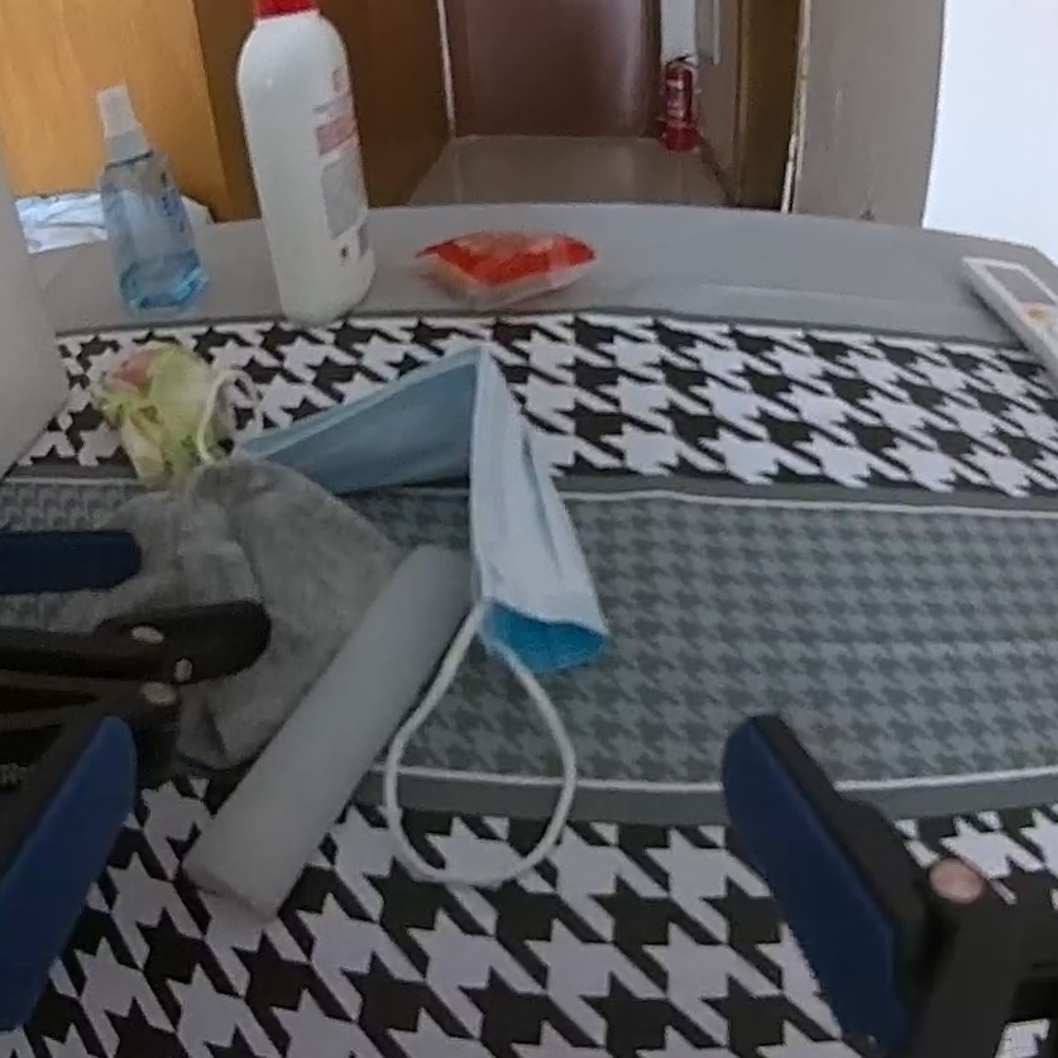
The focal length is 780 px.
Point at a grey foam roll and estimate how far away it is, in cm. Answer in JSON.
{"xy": [295, 794], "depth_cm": 16.2}
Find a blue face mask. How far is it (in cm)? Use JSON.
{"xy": [449, 424], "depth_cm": 24.0}
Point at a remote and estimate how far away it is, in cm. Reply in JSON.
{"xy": [1032, 320], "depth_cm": 28.7}
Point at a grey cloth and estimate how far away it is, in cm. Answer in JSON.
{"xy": [245, 531], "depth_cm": 21.3}
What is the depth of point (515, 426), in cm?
22.4
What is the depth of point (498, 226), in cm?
44.1
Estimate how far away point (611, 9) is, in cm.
299.9
